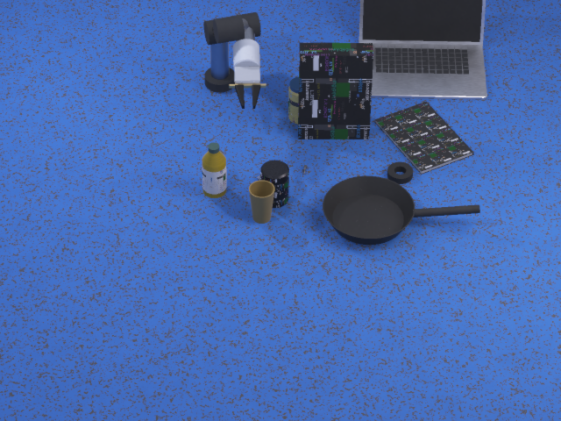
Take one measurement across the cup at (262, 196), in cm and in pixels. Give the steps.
True size ≈ 11.2 cm
Edge pixels: (262, 180), (262, 223)
Size in pixels = 223 − 180 = 43 px
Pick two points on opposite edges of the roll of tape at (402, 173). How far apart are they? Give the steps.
True size ≈ 6.5 cm
Edge pixels: (387, 173), (412, 173)
Size in pixels = 412 − 387 = 25 px
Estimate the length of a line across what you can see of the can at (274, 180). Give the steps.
True size ≈ 12.5 cm
Edge pixels: (274, 160), (274, 207)
Size in pixels = 207 − 160 = 47 px
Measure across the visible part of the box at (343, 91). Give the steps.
True size ≈ 19.2 cm
Edge pixels: (299, 91), (371, 91)
Size in pixels = 371 − 299 = 72 px
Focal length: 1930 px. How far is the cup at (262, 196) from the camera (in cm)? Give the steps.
Distance = focal length × true size ÷ size in pixels = 1930 × 11.2 ÷ 43 = 502.7 cm
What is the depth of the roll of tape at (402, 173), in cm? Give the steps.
Distance = focal length × true size ÷ size in pixels = 1930 × 6.5 ÷ 25 = 501.8 cm
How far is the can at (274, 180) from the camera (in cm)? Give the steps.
Distance = focal length × true size ÷ size in pixels = 1930 × 12.5 ÷ 47 = 513.3 cm
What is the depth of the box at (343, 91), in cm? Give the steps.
Distance = focal length × true size ÷ size in pixels = 1930 × 19.2 ÷ 72 = 514.7 cm
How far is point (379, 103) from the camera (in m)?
5.361
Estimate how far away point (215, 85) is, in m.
5.372
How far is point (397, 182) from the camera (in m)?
5.115
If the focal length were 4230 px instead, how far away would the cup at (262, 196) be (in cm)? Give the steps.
Distance = focal length × true size ÷ size in pixels = 4230 × 11.2 ÷ 43 = 1101.8 cm
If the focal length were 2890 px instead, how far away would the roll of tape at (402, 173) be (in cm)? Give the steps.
Distance = focal length × true size ÷ size in pixels = 2890 × 6.5 ÷ 25 = 751.4 cm
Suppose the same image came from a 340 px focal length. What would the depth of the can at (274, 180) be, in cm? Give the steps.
Distance = focal length × true size ÷ size in pixels = 340 × 12.5 ÷ 47 = 90.4 cm
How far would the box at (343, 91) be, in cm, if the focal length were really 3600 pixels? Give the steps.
Distance = focal length × true size ÷ size in pixels = 3600 × 19.2 ÷ 72 = 960.0 cm
